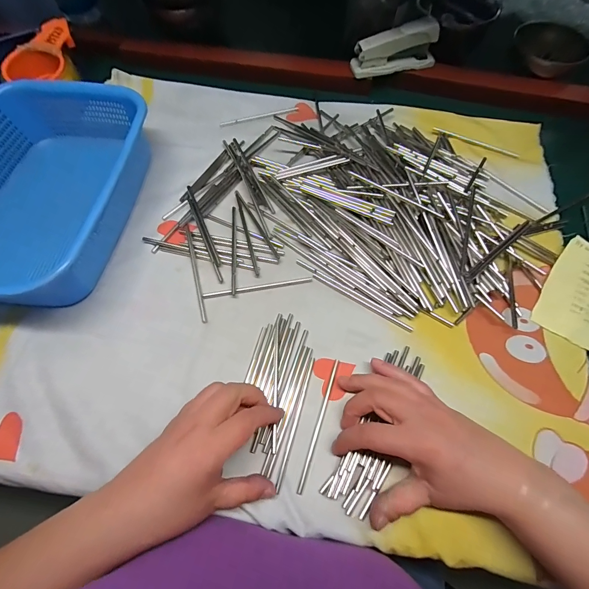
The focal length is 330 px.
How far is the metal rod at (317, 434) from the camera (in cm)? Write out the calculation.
Edges: (337, 360), (298, 494)
Physical span ~ 12.9 cm
Span in pixels = sqrt((337 - 298)**2 + (494 - 360)**2) = 140 px
Depth = focal length * physical span / span in pixels = 330 * 12.9 / 140 = 30.4 cm
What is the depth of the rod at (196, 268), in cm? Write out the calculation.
Edges: (187, 226), (205, 323)
Physical span ~ 11.0 cm
Span in pixels = sqrt((205 - 187)**2 + (323 - 226)**2) = 99 px
Depth = focal length * physical span / span in pixels = 330 * 11.0 / 99 = 36.7 cm
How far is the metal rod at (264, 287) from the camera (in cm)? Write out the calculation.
Edges: (202, 296), (313, 279)
Physical span ~ 12.5 cm
Span in pixels = sqrt((313 - 202)**2 + (296 - 279)**2) = 112 px
Depth = focal length * physical span / span in pixels = 330 * 12.5 / 112 = 36.8 cm
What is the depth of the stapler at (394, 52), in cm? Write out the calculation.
Edges: (350, 68), (438, 38)
Physical span ~ 13.6 cm
Span in pixels = sqrt((438 - 350)**2 + (68 - 38)**2) = 93 px
Depth = focal length * physical span / span in pixels = 330 * 13.6 / 93 = 48.3 cm
